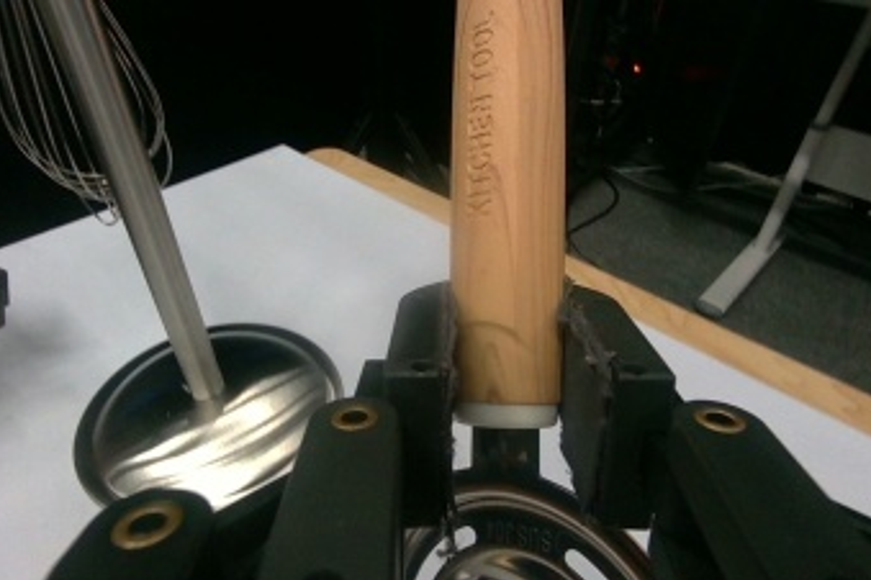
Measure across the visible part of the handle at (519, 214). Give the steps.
True size ≈ 2.2 cm
Opposite edges: (450, 214), (563, 214)
Size in the image = 563 − 450 = 113 px
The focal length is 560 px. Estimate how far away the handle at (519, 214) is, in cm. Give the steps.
Depth = focal length × true size / size in the image = 560 × 2.2 / 113 = 10.9 cm
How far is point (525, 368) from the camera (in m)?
0.097
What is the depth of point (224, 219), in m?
0.489
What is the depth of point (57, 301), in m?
0.399
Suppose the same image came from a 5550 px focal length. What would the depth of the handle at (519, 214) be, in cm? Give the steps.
Depth = focal length × true size / size in the image = 5550 × 2.2 / 113 = 108.1 cm
